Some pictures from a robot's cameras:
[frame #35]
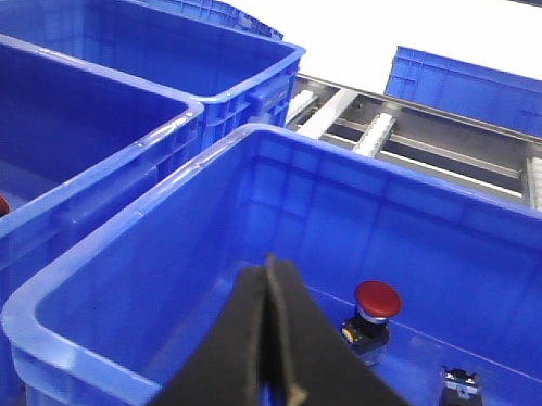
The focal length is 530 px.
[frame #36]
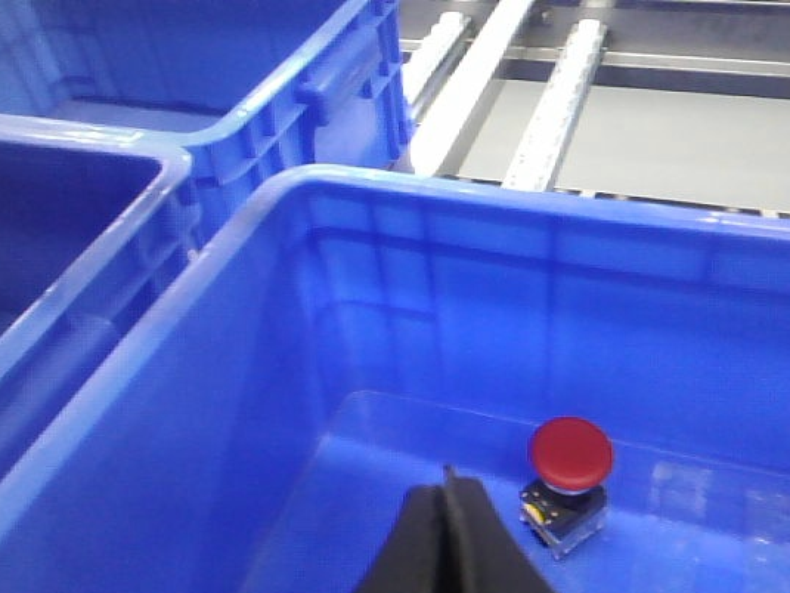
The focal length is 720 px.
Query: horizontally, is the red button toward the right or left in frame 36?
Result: Right.
